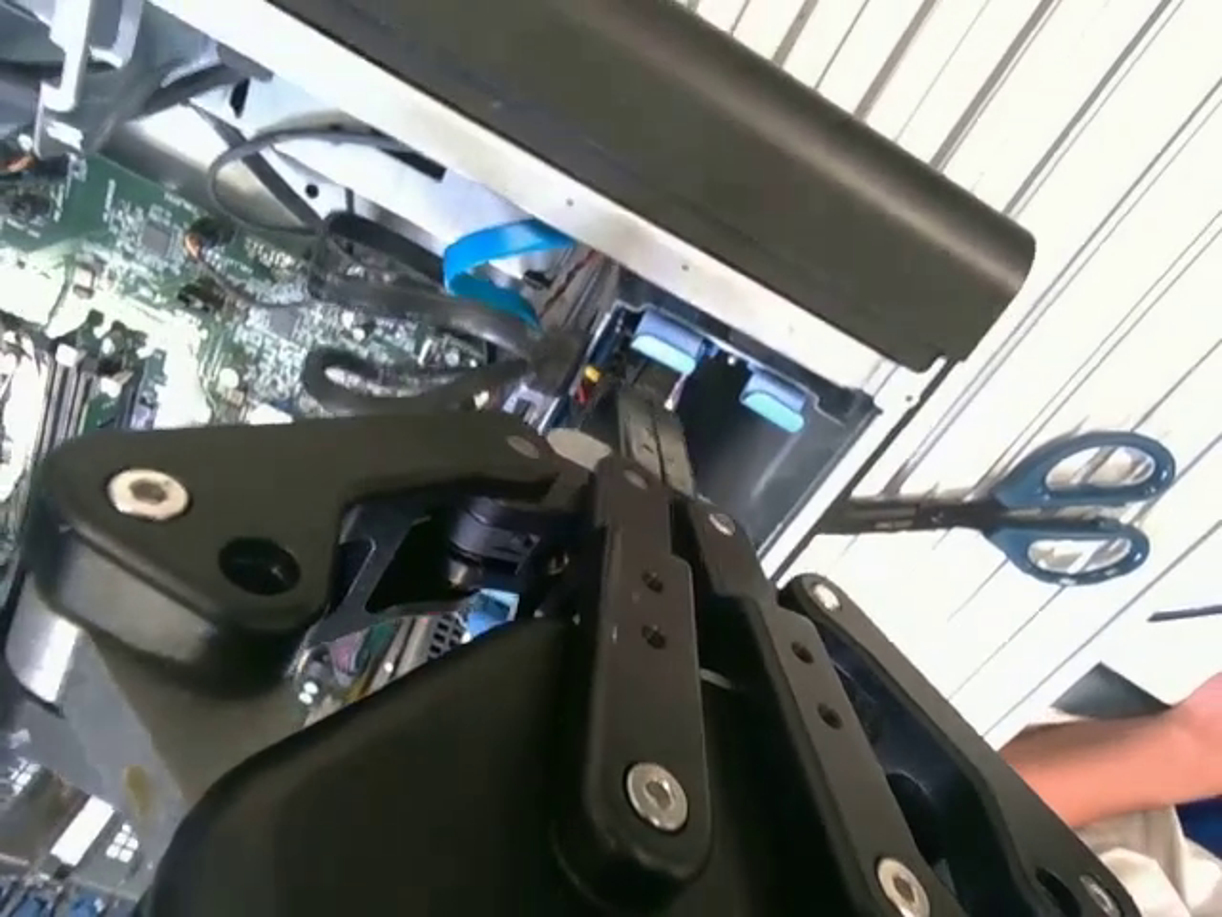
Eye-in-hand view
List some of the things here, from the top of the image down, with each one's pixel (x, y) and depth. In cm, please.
1. black cable: [193, 85], 19.7 cm
2. black cable: [230, 134], 29.6 cm
3. black cable: [254, 146], 21.9 cm
4. black cable: [195, 247], 29.8 cm
5. blue ribbon cable: [461, 258], 17.3 cm
6. green circuit board: [107, 318], 33.1 cm
7. blue-handled scissors: [1026, 511], 37.4 cm

